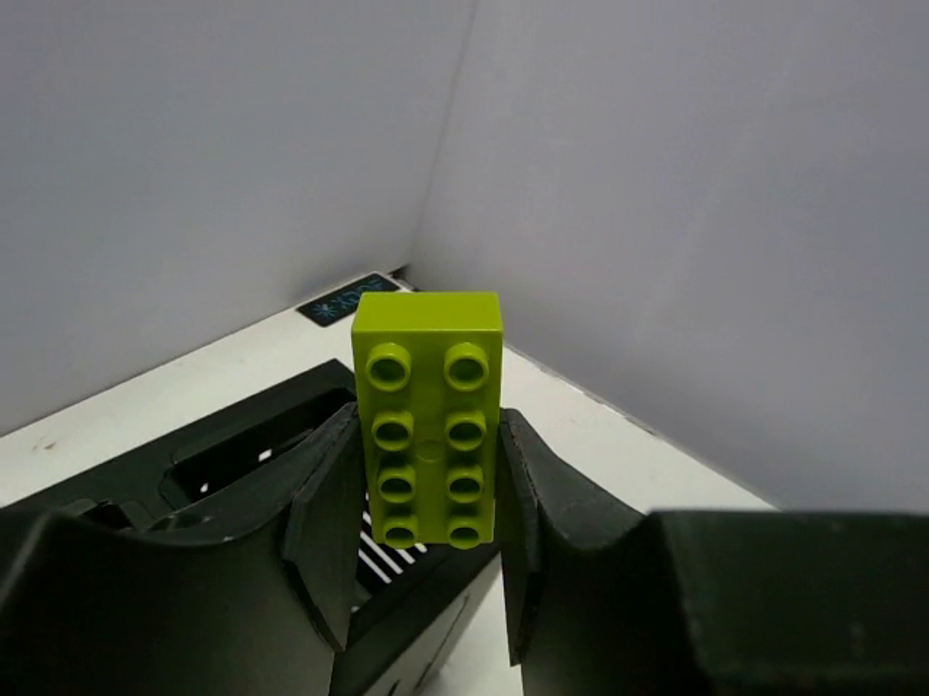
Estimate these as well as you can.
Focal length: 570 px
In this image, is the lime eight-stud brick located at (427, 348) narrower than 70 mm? yes
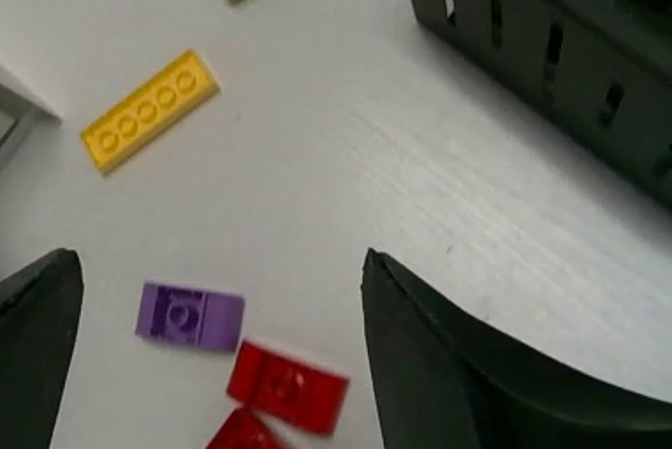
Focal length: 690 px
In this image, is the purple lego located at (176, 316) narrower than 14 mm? no
